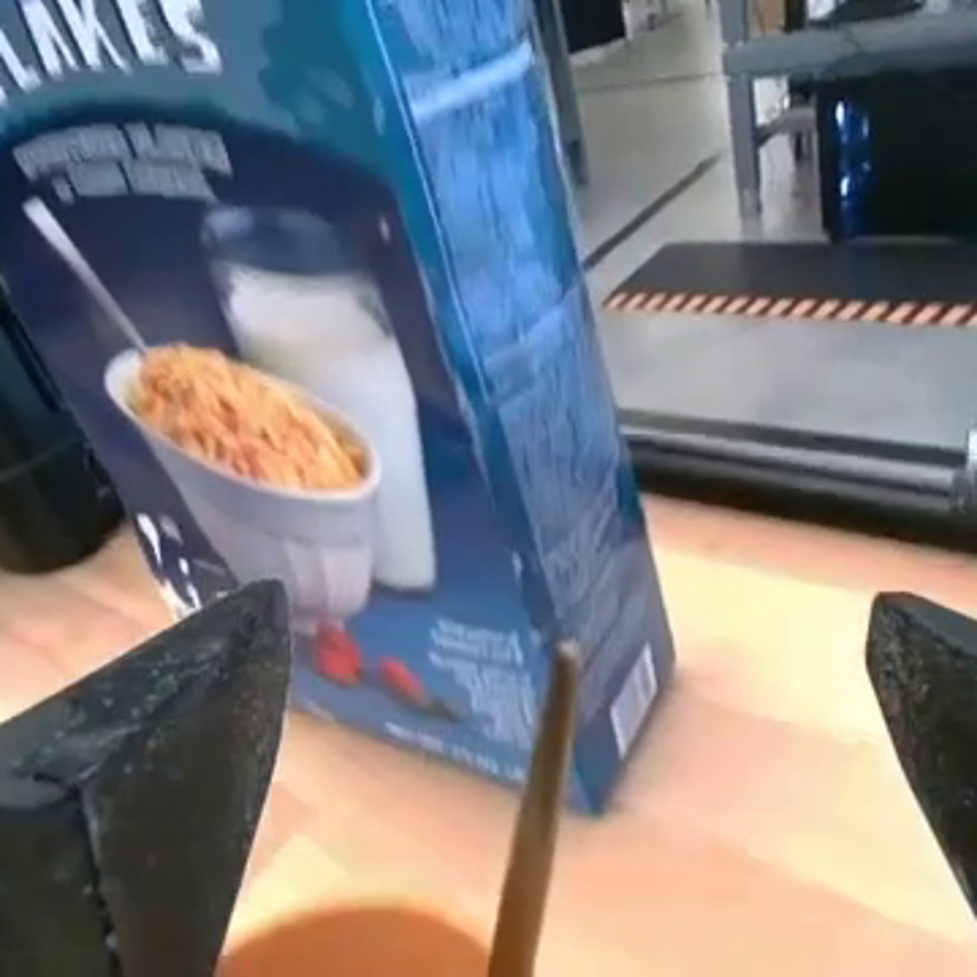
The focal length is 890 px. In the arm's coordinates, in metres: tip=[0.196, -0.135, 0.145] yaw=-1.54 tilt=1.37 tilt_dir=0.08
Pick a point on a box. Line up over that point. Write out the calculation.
Box: at (256, 175)
Spot straight below the gripper: below the picture
Error right in the picture ≈ -0.059 m
Error up in the picture ≈ 0.112 m
Picture right, in the arm's axes = (cos(yaw), sin(yaw)) = (cos(-1.54), sin(-1.54)) = (0.031, -1.000)
Picture up, in the arm's axes = (-sin(yaw), cos(yaw)) = (1.000, 0.031)
Move = error right × picture right + error up × picture up = -0.059 × (0.031, -1.000) + 0.112 × (1.000, 0.031) = (0.110, 0.062) m
Target = tip + move = (0.196, -0.135) + (0.110, 0.062) = (0.306, -0.073) m
Distance to move = √(0.110² + 0.062²) = 0.126 m
Lined up before the move (within 0.02 m)? 0.126 ≥ 0.02, so no
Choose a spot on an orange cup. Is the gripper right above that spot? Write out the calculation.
Orange cup: at (348, 940)
Spot straight below the gripper: below the picture
Error right in the picture ≈ -0.055 m
Error up in the picture ≈ 0.001 m
Picture right, in the arm's axes = (cos(yaw), sin(yaw)) = (cos(-1.54), sin(-1.54)) = (0.031, -1.000)
Picture up, in the arm's axes = (-sin(yaw), cos(yaw)) = (1.000, 0.031)
Move = error right × picture right + error up × picture up = -0.055 × (0.031, -1.000) + 0.001 × (1.000, 0.031) = (-0.001, 0.055) m
Target = tip + move = (0.196, -0.135) + (-0.001, 0.055) = (0.195, -0.080) m
Distance to move = √((-0.001)² + 0.055²) = 0.055 m
Lined up (within 0.02 m)? 0.055 ≥ 0.02, so no
